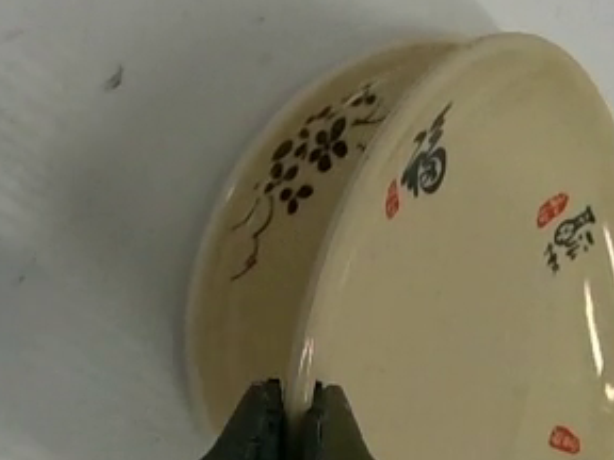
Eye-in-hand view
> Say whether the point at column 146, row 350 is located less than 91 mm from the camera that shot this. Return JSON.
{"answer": false}
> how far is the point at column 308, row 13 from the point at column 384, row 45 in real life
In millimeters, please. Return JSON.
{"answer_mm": 23}
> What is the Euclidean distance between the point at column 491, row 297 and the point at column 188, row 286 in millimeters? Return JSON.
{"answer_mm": 79}
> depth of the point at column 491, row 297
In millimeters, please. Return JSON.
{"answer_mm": 219}
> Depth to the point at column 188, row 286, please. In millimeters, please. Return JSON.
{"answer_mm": 209}
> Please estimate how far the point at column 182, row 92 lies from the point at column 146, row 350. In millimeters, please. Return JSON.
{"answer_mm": 65}
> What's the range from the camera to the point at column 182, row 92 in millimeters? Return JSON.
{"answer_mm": 208}
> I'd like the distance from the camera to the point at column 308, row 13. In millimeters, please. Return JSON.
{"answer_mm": 221}
